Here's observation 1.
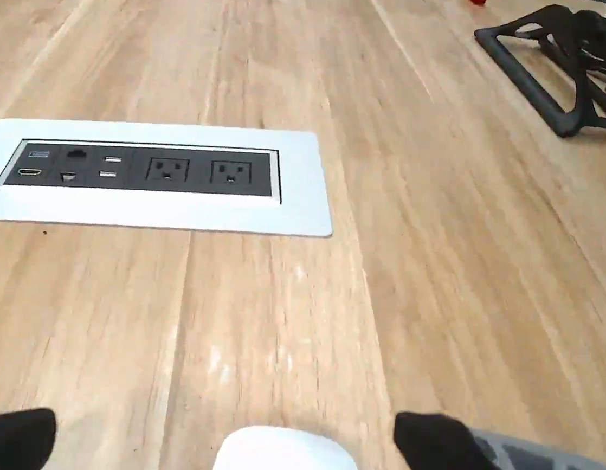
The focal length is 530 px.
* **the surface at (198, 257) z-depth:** 29.2cm
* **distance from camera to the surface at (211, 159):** 36.7cm
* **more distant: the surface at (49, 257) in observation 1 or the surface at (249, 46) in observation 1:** the surface at (249, 46) in observation 1
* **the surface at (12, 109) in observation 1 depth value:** 39.2cm
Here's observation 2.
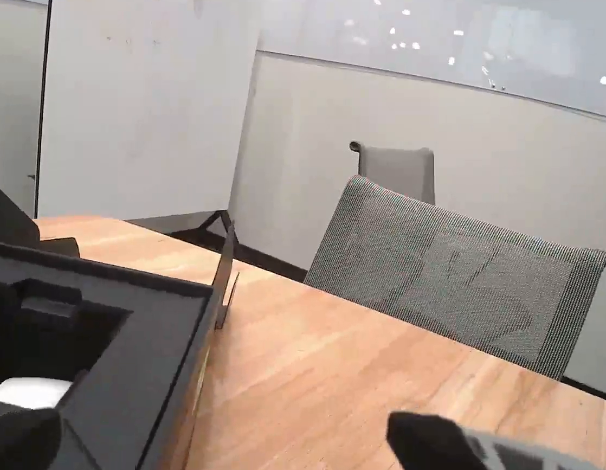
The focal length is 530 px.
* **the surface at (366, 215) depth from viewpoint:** 97.4cm
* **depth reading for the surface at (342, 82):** 273.7cm
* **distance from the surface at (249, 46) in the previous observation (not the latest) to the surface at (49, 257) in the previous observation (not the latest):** 33.6cm
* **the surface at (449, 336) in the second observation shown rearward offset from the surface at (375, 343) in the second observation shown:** 15.0cm
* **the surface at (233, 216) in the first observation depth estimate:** 32.1cm
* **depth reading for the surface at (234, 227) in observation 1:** 31.3cm
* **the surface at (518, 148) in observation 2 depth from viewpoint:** 234.9cm
